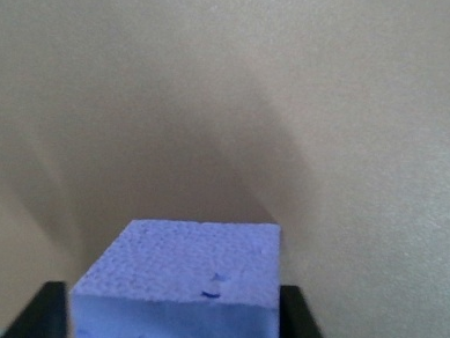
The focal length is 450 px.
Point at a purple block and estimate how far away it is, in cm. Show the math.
Pixel: (175, 309)
Edges: (74, 319), (278, 319)
Size in pixels = 278 - 74 = 204 px
Physical size ≈ 5.7 cm
Distance = focal length * physical size / size in pixels = 450 * 5.7 / 204 = 12.6 cm
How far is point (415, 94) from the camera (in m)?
0.158
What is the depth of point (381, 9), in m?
0.155
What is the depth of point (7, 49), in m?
0.179
